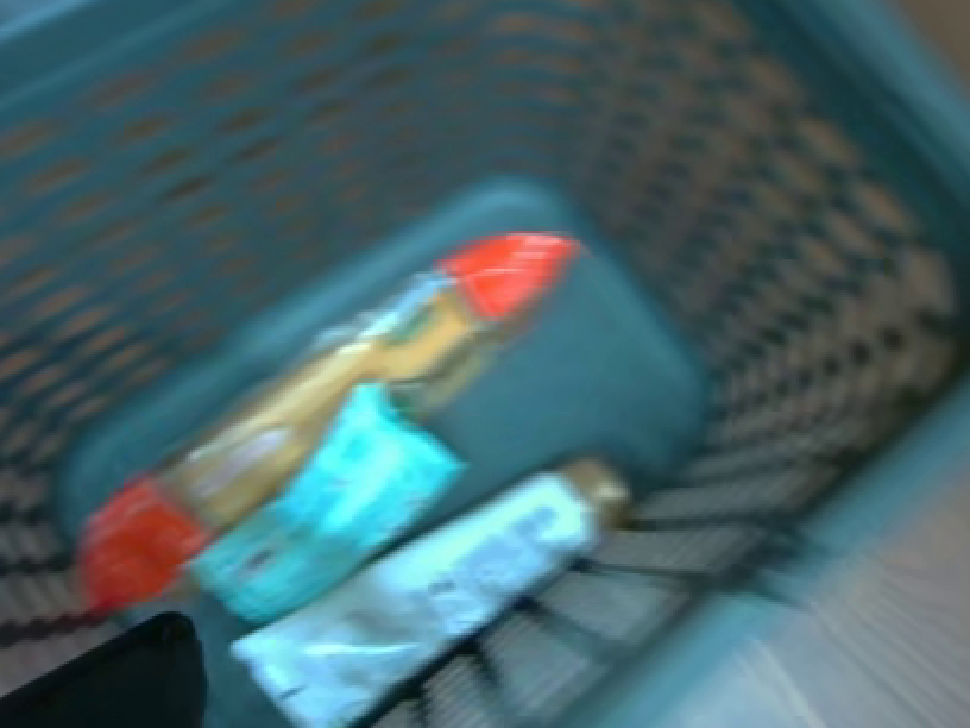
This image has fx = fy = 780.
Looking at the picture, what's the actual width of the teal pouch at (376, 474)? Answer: I'd estimate 6.0 centimeters.
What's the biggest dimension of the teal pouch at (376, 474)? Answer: About 13.1 centimeters.
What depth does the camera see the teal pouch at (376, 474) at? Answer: 42.0 centimeters or so.
